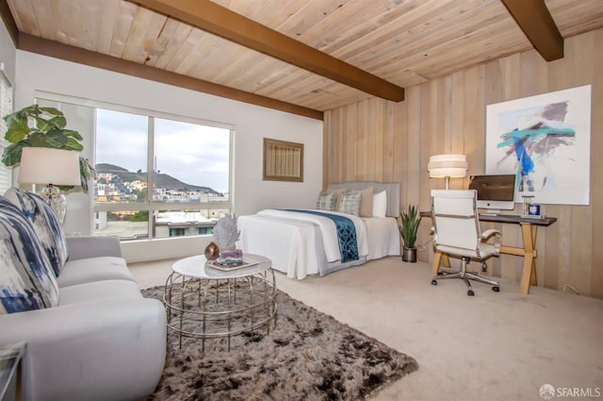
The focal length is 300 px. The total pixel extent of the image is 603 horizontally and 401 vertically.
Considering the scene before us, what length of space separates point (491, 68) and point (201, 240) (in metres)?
4.54

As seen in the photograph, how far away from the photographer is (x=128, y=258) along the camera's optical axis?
3924 mm

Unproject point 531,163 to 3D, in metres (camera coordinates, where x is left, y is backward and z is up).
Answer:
(-2.53, -3.26, 0.40)

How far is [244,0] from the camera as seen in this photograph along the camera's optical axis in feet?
8.27

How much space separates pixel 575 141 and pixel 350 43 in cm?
250

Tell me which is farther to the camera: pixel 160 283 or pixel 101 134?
pixel 101 134

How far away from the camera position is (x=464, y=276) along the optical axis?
3078 millimetres

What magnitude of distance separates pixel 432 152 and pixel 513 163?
39.6 inches

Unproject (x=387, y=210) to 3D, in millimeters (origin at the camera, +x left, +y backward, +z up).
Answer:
(-1330, -4582, -160)

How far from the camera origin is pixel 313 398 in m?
1.40

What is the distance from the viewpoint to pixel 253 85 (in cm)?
462

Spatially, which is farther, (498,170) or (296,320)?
(498,170)

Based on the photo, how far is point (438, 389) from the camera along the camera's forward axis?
4.91 ft

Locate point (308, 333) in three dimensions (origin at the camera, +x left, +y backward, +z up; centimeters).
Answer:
(-5, -202, -90)

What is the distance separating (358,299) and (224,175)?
3.14 metres

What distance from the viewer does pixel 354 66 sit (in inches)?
150

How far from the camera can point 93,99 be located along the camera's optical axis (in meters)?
3.63

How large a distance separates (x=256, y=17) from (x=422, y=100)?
2.69 m

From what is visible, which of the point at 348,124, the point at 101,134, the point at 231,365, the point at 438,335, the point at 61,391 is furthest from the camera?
the point at 348,124

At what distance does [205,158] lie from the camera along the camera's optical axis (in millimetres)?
4719

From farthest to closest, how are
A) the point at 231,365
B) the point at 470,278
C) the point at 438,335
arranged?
1. the point at 470,278
2. the point at 438,335
3. the point at 231,365

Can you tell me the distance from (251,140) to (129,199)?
2.07 meters
